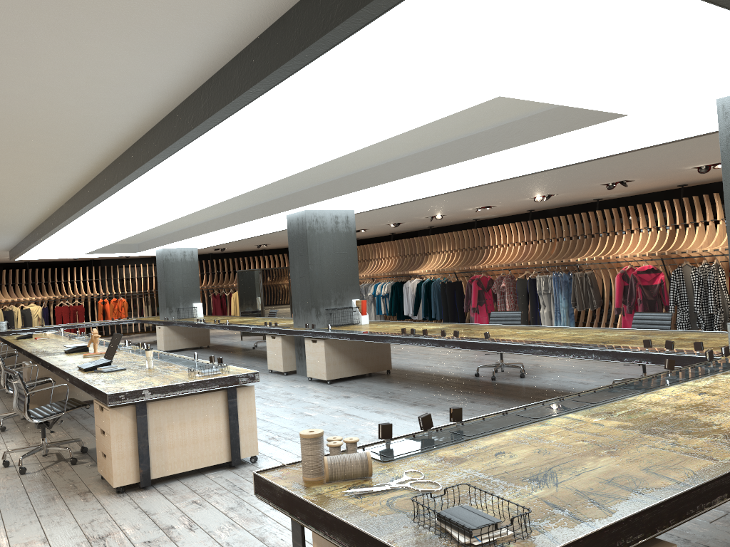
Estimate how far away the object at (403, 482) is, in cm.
214.3
